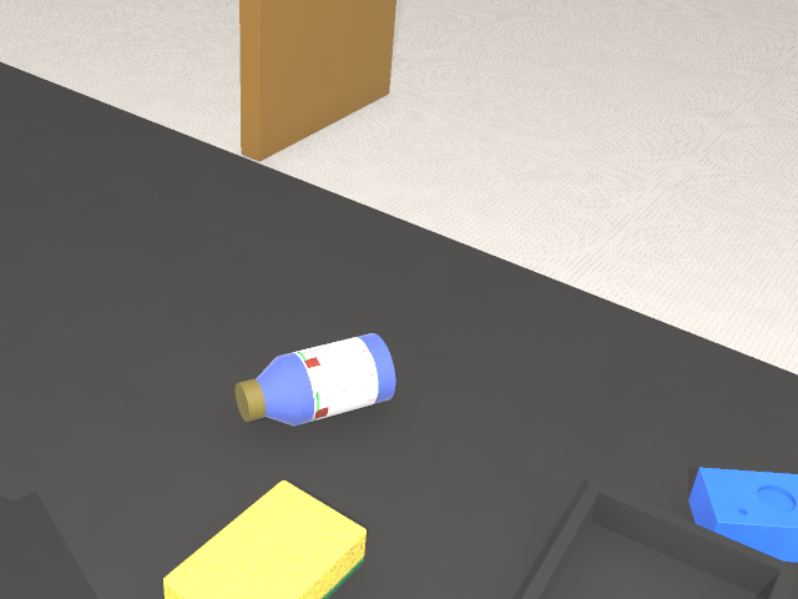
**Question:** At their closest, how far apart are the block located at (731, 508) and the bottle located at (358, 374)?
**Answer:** Approx. 0.233m

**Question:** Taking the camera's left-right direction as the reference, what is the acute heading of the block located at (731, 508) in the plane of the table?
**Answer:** Approx. 1 degree

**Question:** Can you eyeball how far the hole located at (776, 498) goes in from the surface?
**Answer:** Approx. 0.004m

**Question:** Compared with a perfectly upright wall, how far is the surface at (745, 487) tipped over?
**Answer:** Approx. 90 degrees

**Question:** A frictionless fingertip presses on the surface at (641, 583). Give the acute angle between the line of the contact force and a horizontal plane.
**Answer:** Approx. 90 degrees

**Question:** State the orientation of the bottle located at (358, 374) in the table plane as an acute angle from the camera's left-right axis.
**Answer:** Approx. 28 degrees

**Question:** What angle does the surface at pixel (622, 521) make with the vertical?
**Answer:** Approx. 0 degrees

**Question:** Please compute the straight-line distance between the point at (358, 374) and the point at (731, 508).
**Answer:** Approx. 0.283m

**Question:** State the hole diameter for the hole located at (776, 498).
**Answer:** Approx. 0.027m

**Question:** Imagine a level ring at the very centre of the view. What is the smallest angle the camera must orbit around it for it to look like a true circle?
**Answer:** Approx. 56 degrees

